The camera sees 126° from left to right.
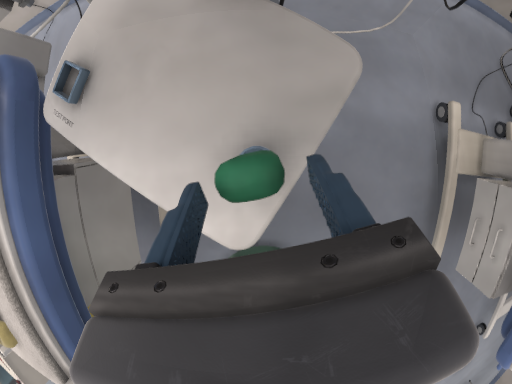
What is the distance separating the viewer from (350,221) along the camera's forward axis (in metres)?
0.08

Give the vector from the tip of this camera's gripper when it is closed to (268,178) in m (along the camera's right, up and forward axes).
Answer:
(0.008, 0.001, -0.021)

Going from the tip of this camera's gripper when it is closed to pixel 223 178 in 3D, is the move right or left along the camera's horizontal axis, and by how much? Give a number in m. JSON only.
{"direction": "left", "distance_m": 0.018}

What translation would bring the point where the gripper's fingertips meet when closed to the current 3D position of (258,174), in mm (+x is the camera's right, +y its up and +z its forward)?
(2, 3, -22)

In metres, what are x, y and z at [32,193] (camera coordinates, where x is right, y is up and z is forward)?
(-0.406, -0.003, 0.283)

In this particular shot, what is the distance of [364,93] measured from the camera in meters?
0.94

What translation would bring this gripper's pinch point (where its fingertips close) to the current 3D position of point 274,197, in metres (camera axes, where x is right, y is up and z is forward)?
(0.021, -0.013, 0.097)

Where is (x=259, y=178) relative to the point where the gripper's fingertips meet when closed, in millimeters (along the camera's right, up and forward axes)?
(3, 1, -22)

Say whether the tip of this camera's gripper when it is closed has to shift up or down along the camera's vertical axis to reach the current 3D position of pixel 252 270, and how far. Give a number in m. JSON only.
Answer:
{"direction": "down", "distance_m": 0.029}

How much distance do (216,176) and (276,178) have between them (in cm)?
3.7

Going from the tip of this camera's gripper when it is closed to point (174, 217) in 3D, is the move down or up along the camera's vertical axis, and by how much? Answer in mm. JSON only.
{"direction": "down", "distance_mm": 21}

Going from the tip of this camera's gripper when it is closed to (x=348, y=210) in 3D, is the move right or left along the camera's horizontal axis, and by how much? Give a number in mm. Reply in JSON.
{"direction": "right", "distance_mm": 39}

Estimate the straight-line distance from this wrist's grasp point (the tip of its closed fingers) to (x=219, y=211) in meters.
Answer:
0.12

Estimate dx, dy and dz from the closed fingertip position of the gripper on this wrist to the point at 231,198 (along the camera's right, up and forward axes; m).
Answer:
(-0.014, -0.011, -0.015)

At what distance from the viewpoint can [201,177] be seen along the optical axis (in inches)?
9.84

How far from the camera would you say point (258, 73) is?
0.22 metres

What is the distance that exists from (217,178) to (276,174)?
3.6 centimetres

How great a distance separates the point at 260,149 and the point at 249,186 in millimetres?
85

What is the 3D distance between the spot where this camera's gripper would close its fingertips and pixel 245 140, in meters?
0.10

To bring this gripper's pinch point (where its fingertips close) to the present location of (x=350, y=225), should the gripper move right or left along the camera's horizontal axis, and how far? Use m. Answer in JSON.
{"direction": "right", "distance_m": 0.037}
